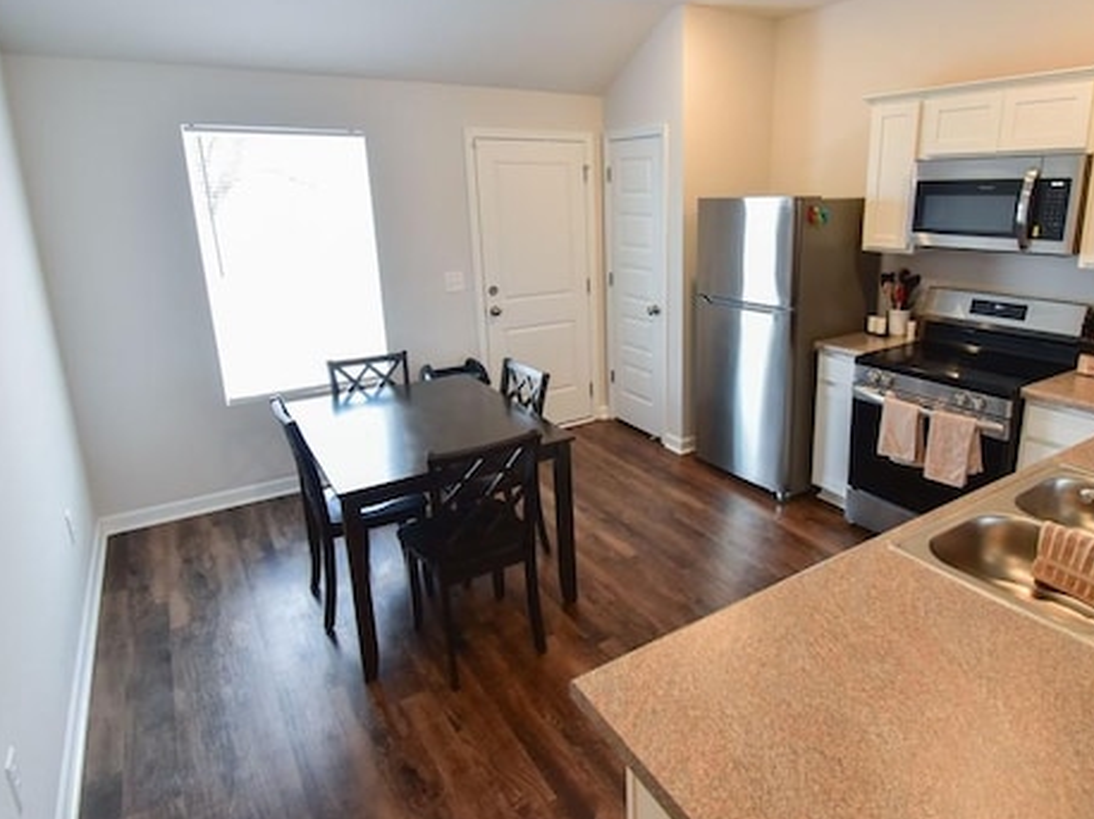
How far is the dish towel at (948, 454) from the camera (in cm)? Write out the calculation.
Endpoints: (952, 412), (952, 487)
True size ≈ 31.7 cm
Size in pixels = 487 − 412 = 75 px
Focal length ≈ 670 px
Depth = focal length × true size / size in pixels = 670 × 31.7 / 75 = 283.2 cm
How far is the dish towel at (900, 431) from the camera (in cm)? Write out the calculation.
Endpoints: (899, 398), (899, 464)
True size ≈ 29.7 cm
Size in pixels = 464 − 398 = 66 px
Depth = focal length × true size / size in pixels = 670 × 29.7 / 66 = 301.5 cm
